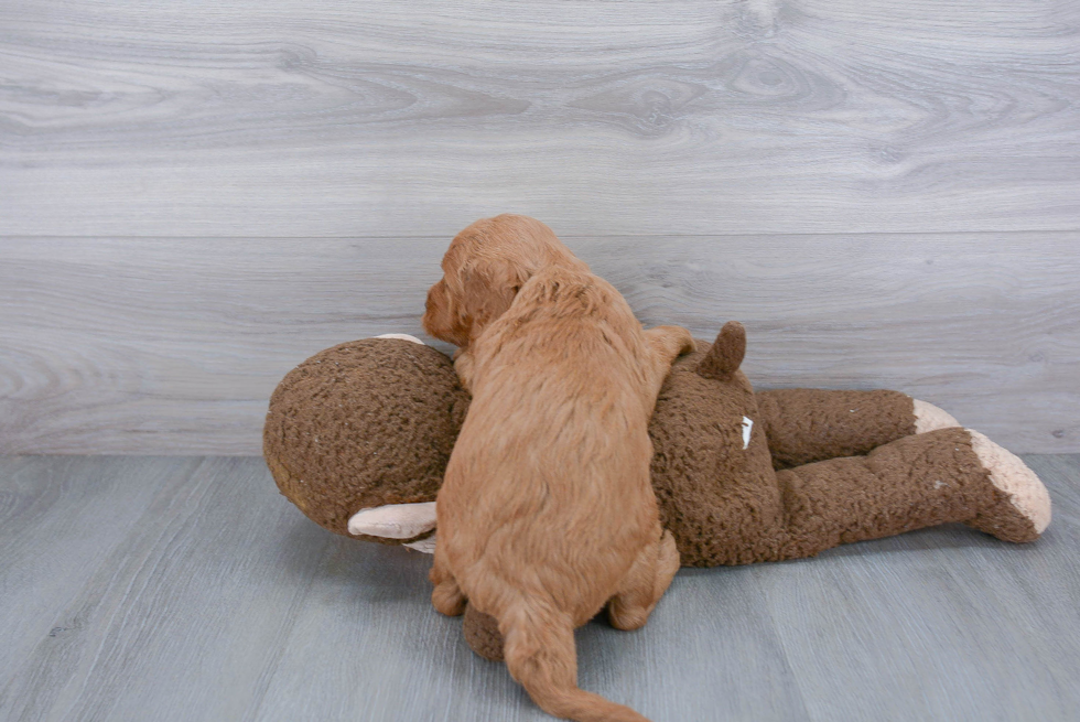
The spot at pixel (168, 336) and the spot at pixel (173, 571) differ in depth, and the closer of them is the spot at pixel (173, 571).
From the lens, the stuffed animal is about 689 mm away.
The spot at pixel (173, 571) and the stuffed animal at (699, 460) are 379 mm apart.
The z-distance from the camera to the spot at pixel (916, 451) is 737 mm.
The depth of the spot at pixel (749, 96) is 760 mm.
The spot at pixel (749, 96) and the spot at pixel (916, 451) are 288 mm apart.
